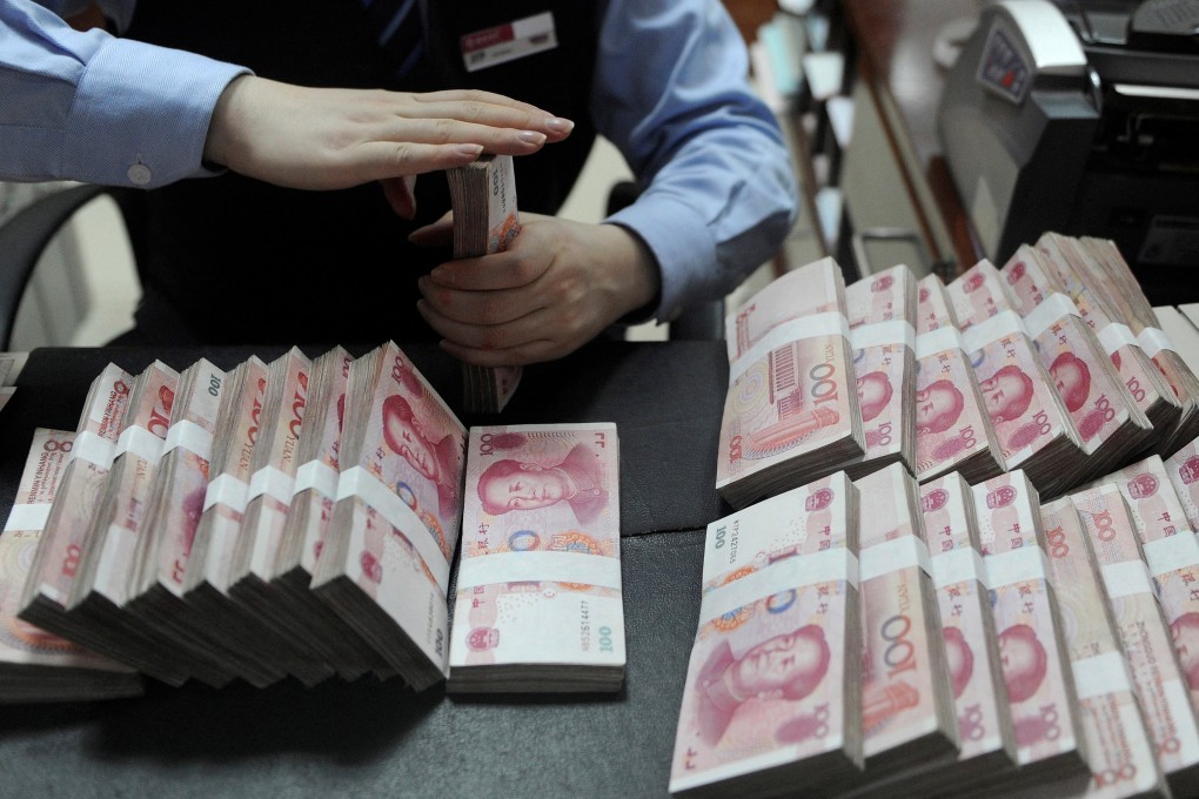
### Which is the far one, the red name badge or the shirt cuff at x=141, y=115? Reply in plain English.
Ranking the red name badge and the shirt cuff at x=141, y=115 by depth, the farther comes out as the red name badge.

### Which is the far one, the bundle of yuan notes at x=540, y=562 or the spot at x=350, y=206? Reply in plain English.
Ranking the bundle of yuan notes at x=540, y=562 and the spot at x=350, y=206 by depth, the farther comes out as the spot at x=350, y=206.

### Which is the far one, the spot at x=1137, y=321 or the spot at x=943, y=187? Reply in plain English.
Ranking the spot at x=1137, y=321 and the spot at x=943, y=187 by depth, the farther comes out as the spot at x=943, y=187.

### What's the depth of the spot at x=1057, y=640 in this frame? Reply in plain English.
Along the camera's viewing axis, the spot at x=1057, y=640 is 66.1cm out.

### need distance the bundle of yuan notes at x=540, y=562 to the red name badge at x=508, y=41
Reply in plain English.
Going straight from the bundle of yuan notes at x=540, y=562 to the red name badge at x=508, y=41 covers 36.5cm.

